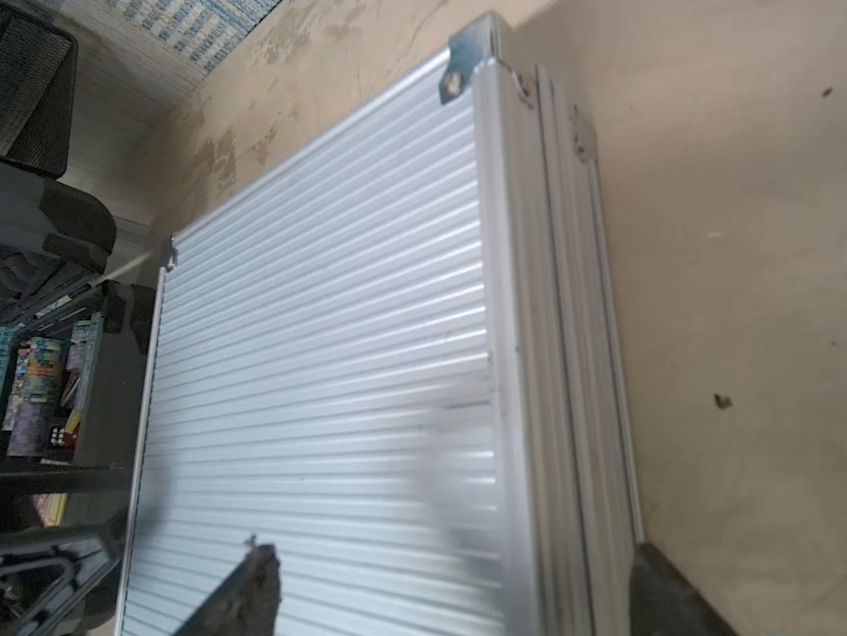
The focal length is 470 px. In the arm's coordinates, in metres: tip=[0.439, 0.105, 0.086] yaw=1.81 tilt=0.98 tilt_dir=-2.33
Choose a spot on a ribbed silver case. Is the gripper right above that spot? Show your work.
Ribbed silver case: at (384, 401)
Going straight down, the gripper lands at: (484, 568)
Offset right in the image ≈ -0.031 m
Offset up in the image ≈ 0.035 m
Image right, in the arm's axes = (cos(yaw), sin(yaw)) = (cos(1.81), sin(1.81)) = (-0.237, 0.972)
Image up, in the arm's axes = (-sin(yaw), cos(yaw)) = (-0.972, -0.237)
Move = offset right × image right + offset up × image up = -0.031 × (-0.237, 0.972) + 0.035 × (-0.972, -0.237) = (-0.027, -0.038) m
Goal = tip + move = (0.439, 0.105) + (-0.027, -0.038) = (0.412, 0.067) m
Distance to move = √((-0.027)² + (-0.038)²) = 0.047 m
Lined up (within 0.02 m)? 0.047 ≥ 0.02, so no
